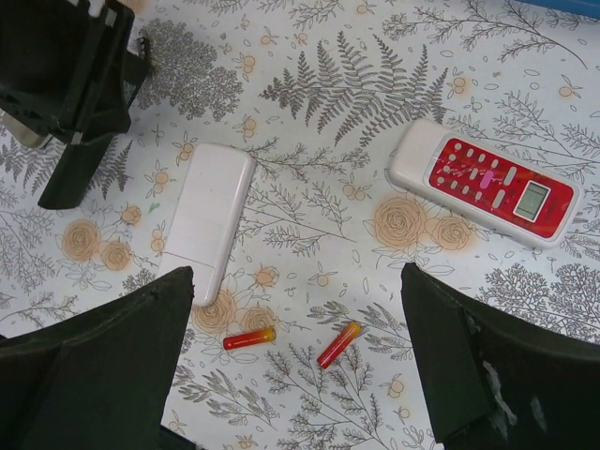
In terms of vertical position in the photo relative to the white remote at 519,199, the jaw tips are further down.
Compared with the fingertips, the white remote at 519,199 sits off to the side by 6.3 inches right.
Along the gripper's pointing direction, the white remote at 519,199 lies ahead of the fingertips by 4.2 inches.
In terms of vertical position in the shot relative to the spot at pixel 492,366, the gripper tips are further up.
